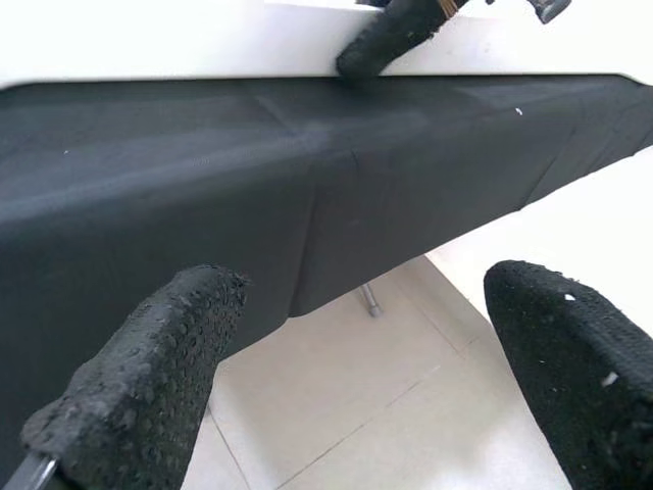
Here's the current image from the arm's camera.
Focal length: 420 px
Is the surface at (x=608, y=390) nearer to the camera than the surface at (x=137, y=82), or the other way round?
surface at (x=608, y=390)
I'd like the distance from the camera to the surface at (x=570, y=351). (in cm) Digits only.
6.8
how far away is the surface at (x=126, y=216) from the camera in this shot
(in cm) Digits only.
14.7
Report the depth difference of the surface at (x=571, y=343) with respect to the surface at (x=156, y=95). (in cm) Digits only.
-11.3
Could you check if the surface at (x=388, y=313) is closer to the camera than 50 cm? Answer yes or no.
no
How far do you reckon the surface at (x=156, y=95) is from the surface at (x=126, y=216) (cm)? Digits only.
6.5
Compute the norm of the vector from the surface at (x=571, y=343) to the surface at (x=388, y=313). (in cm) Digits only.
91.5
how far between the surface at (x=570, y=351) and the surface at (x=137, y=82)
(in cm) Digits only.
19.2
